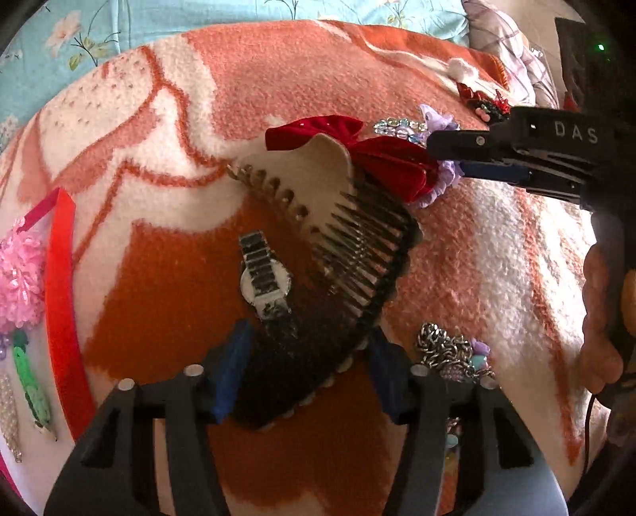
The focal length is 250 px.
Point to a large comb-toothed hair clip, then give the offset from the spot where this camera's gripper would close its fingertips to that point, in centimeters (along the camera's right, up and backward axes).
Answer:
(358, 254), offset (2.5, 3.8, 1.4)

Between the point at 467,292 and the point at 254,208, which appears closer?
the point at 467,292

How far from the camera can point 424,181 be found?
4.70 inches

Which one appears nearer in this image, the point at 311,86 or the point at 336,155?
the point at 336,155

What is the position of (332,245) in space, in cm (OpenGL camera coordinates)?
(1.3, 0.7, -12.3)

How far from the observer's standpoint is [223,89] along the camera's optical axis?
0.213 metres

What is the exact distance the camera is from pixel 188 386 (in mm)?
67

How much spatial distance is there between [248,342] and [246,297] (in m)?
0.033

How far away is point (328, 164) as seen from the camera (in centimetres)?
13.3

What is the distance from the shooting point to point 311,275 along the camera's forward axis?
137mm

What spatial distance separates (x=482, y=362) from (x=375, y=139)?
15.7cm

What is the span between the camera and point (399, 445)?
90 mm

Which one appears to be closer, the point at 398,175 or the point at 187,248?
the point at 398,175

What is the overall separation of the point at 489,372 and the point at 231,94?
0.315 metres

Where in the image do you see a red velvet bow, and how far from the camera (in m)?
(382, 155), 0.133 m

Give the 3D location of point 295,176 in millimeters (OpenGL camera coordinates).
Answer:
(-6, 50, -140)

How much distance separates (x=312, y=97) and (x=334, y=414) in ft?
0.842

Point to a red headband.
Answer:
(60, 286)

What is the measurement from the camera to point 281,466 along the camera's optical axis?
91 mm

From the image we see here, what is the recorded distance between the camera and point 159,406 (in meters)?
0.061
